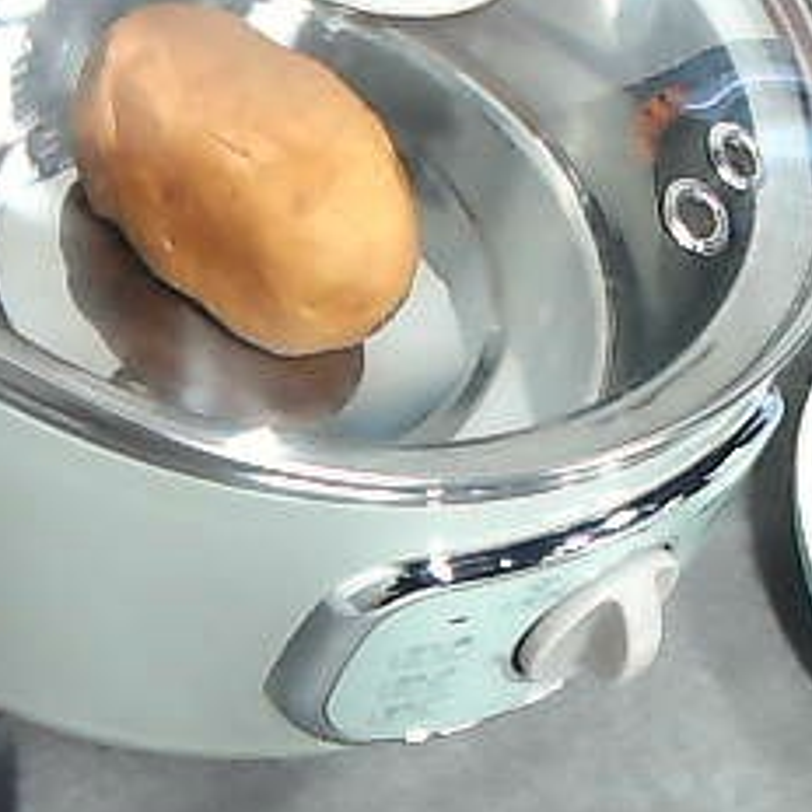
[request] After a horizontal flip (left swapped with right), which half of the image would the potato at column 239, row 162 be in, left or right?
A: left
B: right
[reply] B: right
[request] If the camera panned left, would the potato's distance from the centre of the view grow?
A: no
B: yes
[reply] A: no
